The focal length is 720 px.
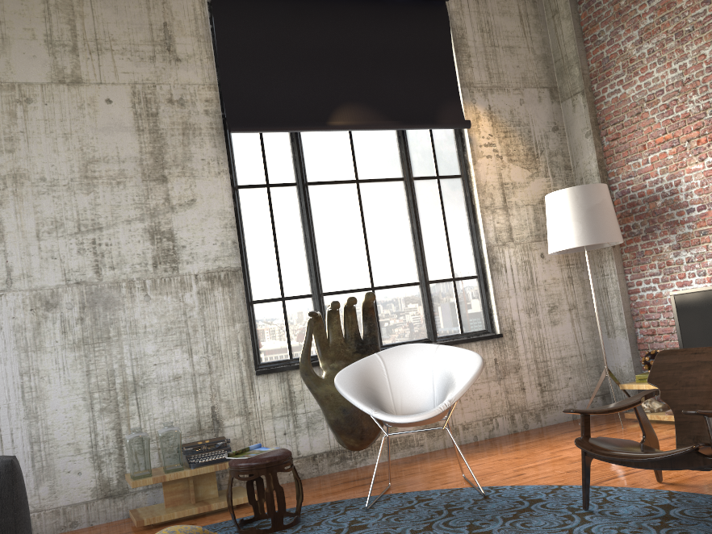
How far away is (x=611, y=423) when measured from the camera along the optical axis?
6777 millimetres

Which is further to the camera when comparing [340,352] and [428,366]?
[340,352]

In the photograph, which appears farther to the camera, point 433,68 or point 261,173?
point 433,68

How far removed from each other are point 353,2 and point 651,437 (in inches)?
189

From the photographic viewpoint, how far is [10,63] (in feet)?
18.6

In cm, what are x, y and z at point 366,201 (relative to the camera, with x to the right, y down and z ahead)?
(10, -63, 685)

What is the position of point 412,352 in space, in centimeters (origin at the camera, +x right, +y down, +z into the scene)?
(43, 64, 536)

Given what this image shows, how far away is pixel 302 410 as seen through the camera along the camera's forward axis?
20.3 ft

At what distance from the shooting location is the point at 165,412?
18.8 ft

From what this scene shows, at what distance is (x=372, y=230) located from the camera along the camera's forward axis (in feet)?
22.4

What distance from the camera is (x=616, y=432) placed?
6.25 metres

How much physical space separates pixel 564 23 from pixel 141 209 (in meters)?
4.84

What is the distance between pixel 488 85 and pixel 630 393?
11.4 ft

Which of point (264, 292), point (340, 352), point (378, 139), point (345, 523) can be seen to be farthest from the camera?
point (378, 139)

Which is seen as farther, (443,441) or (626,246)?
(626,246)

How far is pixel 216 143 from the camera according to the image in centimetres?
623

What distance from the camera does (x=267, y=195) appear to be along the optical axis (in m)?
6.45

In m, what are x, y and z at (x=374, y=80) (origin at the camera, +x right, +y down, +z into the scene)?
(0.17, -1.80, 6.93)

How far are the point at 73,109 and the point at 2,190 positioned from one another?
2.85ft

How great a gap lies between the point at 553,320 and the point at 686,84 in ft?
8.33

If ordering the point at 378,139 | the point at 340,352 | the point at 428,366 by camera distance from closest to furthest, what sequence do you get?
the point at 428,366, the point at 340,352, the point at 378,139

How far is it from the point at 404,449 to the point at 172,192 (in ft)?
10.1

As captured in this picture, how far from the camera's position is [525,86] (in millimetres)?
7669
